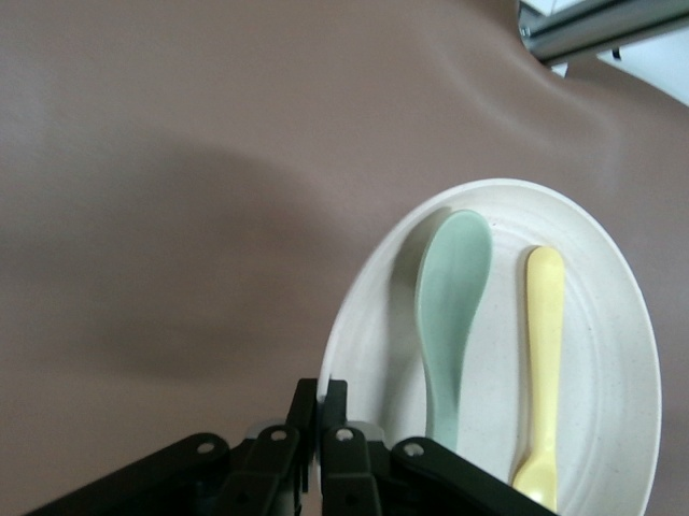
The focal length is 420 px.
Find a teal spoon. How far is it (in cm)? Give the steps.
Location: (455, 263)
Endpoints: (426, 418), (465, 210)
Size in pixels = √((465 − 426)² + (418 − 210)²) = 212 px
Physical size ≈ 8.7 cm
Depth = focal length × physical size ÷ size in pixels = 420 × 8.7 ÷ 212 = 17.2 cm
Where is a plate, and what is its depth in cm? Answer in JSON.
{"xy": [608, 414], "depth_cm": 22.2}
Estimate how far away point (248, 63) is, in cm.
35.2
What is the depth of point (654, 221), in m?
0.563
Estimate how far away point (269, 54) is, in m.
0.357
